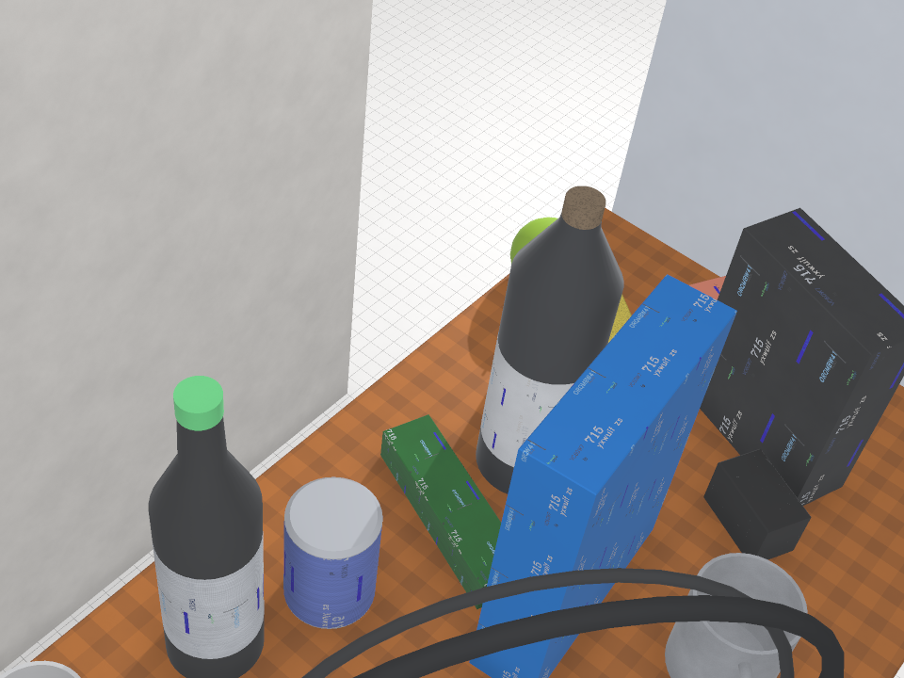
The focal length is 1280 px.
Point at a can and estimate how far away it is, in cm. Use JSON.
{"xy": [331, 552], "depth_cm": 93.7}
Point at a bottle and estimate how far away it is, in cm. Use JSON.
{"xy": [548, 328], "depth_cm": 96.4}
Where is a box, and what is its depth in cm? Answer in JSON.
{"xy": [603, 465], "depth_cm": 80.1}
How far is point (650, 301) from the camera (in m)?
0.91
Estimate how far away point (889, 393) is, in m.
1.06
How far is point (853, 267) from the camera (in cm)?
105.0
